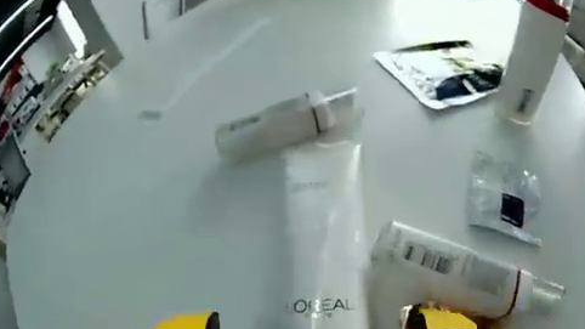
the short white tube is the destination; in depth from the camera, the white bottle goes farther
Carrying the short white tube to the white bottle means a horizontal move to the right in the frame.
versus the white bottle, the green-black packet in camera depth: farther
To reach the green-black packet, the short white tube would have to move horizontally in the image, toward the right.
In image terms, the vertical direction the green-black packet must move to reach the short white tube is down.
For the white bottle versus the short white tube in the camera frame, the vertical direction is down.
